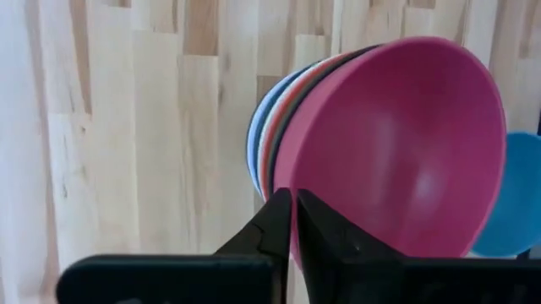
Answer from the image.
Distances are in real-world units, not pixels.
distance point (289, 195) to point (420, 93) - 118 millimetres
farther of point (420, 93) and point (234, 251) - Point (420, 93)
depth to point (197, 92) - 311 millimetres
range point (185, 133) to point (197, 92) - 49 millimetres
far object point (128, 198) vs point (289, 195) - Point (128, 198)
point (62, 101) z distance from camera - 291 millimetres
